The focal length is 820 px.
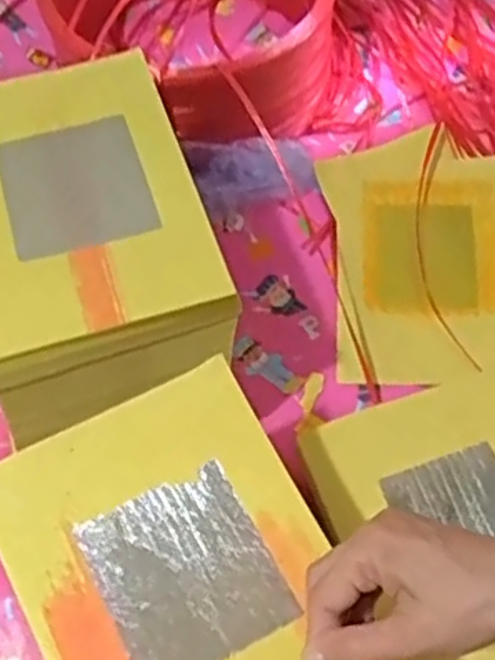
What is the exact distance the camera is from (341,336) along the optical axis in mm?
707

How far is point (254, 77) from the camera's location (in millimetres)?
714

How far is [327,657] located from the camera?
1.267 feet

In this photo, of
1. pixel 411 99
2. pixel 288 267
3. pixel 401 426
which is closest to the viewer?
pixel 401 426

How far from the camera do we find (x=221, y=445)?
495 millimetres

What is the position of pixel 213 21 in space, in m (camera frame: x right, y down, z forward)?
(-0.036, -0.335, 0.923)

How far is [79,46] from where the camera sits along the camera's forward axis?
29.03 inches

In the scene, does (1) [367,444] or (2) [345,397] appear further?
(2) [345,397]

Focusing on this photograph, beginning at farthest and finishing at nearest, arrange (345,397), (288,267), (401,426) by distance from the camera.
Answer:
(288,267)
(345,397)
(401,426)

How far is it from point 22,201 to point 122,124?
3.57 inches

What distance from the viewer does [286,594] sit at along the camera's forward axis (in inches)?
17.75

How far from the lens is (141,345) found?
1.749 ft

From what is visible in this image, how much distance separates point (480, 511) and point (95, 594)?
0.272 meters

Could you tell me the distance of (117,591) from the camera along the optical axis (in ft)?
1.500

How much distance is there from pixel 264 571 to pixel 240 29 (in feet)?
2.142

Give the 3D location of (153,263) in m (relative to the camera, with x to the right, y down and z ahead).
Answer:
(-0.058, -0.041, 0.533)

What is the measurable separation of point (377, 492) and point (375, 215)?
0.956 ft

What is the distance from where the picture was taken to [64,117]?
0.596 metres

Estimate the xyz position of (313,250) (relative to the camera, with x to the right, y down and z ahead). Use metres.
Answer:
(0.061, -0.073, 0.754)

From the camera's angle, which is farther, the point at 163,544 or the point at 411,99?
the point at 411,99

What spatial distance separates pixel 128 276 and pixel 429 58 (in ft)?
1.639

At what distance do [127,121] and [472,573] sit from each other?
0.392m
